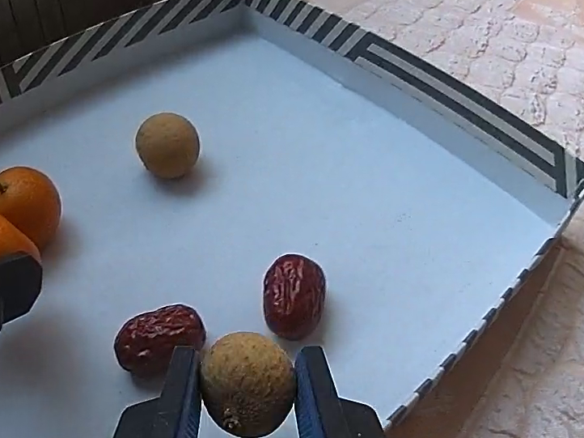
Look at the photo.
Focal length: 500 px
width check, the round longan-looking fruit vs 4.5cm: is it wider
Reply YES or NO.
NO.
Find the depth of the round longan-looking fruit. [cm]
Roughly 19.5cm.
